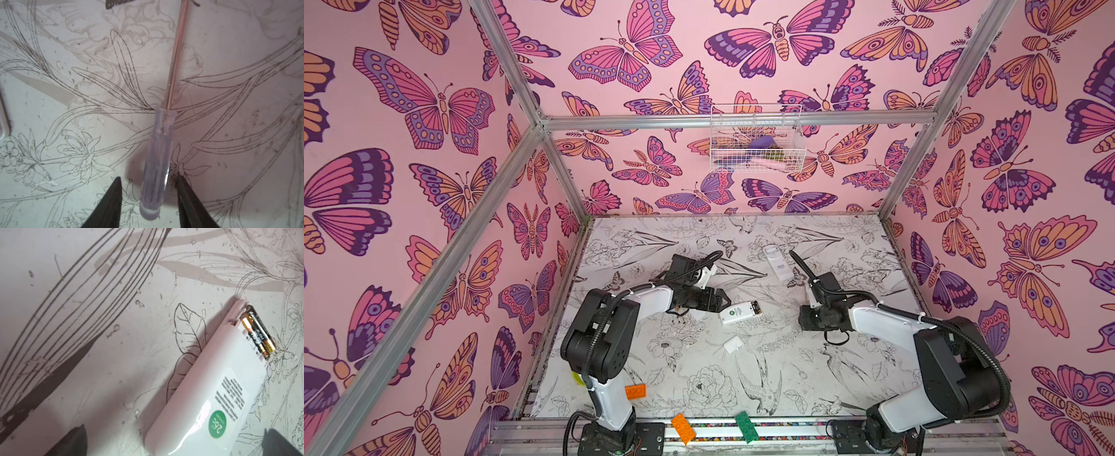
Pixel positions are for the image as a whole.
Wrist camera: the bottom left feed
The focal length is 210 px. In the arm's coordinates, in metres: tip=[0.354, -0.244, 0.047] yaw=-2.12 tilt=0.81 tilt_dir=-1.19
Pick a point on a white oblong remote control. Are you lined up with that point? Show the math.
White oblong remote control: at (205, 398)
Spot straight below the gripper: (137, 422)
Error right in the picture ~ 0.038 m
Error up in the picture ~ 0.011 m
Picture right, in the arm's axes = (cos(yaw), sin(yaw)) = (cos(-2.12), sin(-2.12)) = (-0.522, -0.853)
Picture up, in the arm's axes = (-sin(yaw), cos(yaw)) = (0.853, -0.522)
Move = error right * picture right + error up * picture up = 0.038 * (-0.522, -0.853) + 0.011 * (0.853, -0.522) = (-0.010, -0.038) m
New position = tip + move = (0.354, -0.244) + (-0.010, -0.038) = (0.344, -0.282) m
Distance to move = sqrt((-0.010)**2 + (-0.038)**2) = 0.039 m
Lined up (within 0.02 m)? 0.039 >= 0.02, so no
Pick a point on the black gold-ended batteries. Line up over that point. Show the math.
Black gold-ended batteries: at (258, 333)
Spot straight below the gripper: (137, 422)
Error right in the picture ~ 0.096 m
Error up in the picture ~ 0.053 m
Picture right, in the arm's axes = (cos(yaw), sin(yaw)) = (cos(-2.12), sin(-2.12)) = (-0.522, -0.853)
Picture up, in the arm's axes = (-sin(yaw), cos(yaw)) = (0.853, -0.522)
Move = error right * picture right + error up * picture up = 0.096 * (-0.522, -0.853) + 0.053 * (0.853, -0.522) = (-0.005, -0.110) m
New position = tip + move = (0.354, -0.244) + (-0.005, -0.110) = (0.349, -0.354) m
Distance to move = sqrt((-0.005)**2 + (-0.110)**2) = 0.110 m
Lined up before moving (within 0.02 m)? 0.110 >= 0.02, so no
